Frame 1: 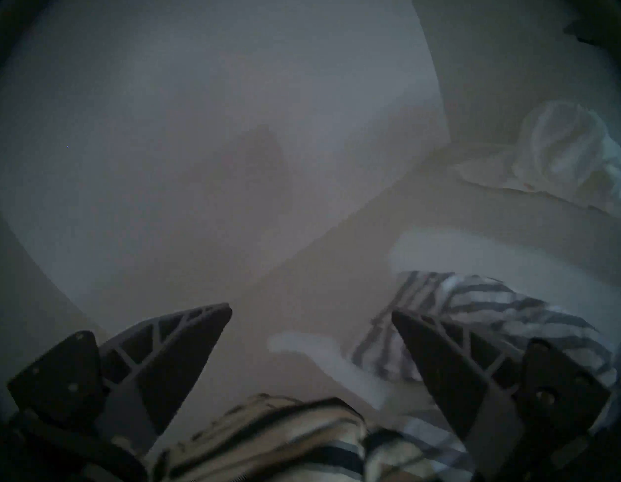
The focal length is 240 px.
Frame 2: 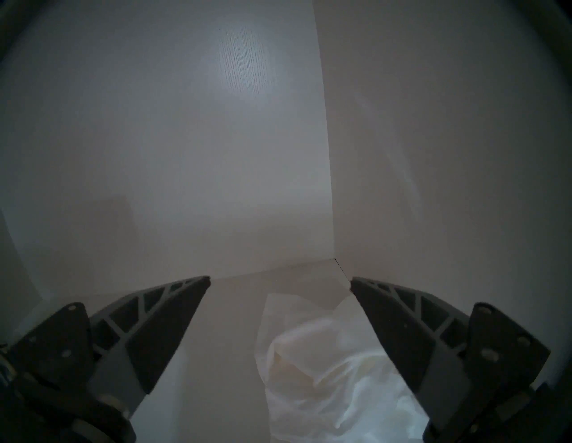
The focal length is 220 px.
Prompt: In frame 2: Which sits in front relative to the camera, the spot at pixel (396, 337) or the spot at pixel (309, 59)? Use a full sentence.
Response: Between the spot at pixel (396, 337) and the spot at pixel (309, 59), the one that comes first in depth is the spot at pixel (396, 337).

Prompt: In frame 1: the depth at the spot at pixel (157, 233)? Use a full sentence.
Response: As far as I can tell, the spot at pixel (157, 233) is 40.3 cm from the camera.

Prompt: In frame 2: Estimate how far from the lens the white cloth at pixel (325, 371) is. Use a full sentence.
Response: The white cloth at pixel (325, 371) has a depth from the camera of 19.2 cm.

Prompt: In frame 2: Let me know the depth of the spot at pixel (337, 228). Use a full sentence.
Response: The spot at pixel (337, 228) sits 50.2 cm from the camera.

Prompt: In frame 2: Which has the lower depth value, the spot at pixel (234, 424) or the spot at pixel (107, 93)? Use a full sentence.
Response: Of the spot at pixel (234, 424) and the spot at pixel (107, 93), the lower depth value goes to the spot at pixel (234, 424).

